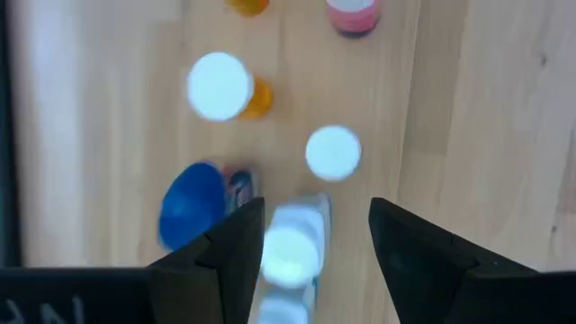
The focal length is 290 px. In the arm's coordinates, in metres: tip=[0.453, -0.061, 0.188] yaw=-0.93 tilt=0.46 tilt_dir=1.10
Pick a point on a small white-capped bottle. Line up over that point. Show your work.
Small white-capped bottle: pixel (333, 152)
Spot straight below the gripper: (339, 197)
Gap right in the picture ~ 0.001 m
Gap up in the picture ~ 0.031 m
Picture right, in the arm's axes = (cos(yaw), sin(yaw)) = (cos(-0.93), sin(-0.93)) = (0.598, -0.802)
Picture up, in the arm's axes = (-sin(yaw), cos(yaw)) = (0.802, 0.598)
Move = gap right * picture right + gap up * picture up = 0.001 * (0.598, -0.802) + 0.031 * (0.802, 0.598) = (0.025, 0.018) m
Goal = tip + move = (0.453, -0.061) + (0.025, 0.018) = (0.478, -0.043) m
Distance to move = sqrt(0.025**2 + 0.018**2) = 0.031 m
Lined up before the move (within 0.02 m)? 0.031 >= 0.02, so no
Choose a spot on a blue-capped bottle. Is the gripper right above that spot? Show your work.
Blue-capped bottle: pixel (191, 211)
Spot straight below the gripper: (339, 197)
Gap right in the picture ~ -0.088 m
Gap up in the picture ~ -0.006 m
Picture right, in the arm's axes = (cos(yaw), sin(yaw)) = (cos(-0.93), sin(-0.93)) = (0.598, -0.802)
Picture up, in the arm's axes = (-sin(yaw), cos(yaw)) = (0.802, 0.598)
Move = gap right * picture right + gap up * picture up = -0.088 * (0.598, -0.802) + (-0.006) * (0.802, 0.598) = (-0.057, 0.067) m
Goal = tip + move = (0.453, -0.061) + (-0.057, 0.067) = (0.396, 0.006) m
Distance to move = sqrt((-0.057)**2 + 0.067**2) = 0.088 m
Lined up (within 0.02 m)? 0.088 >= 0.02, so no
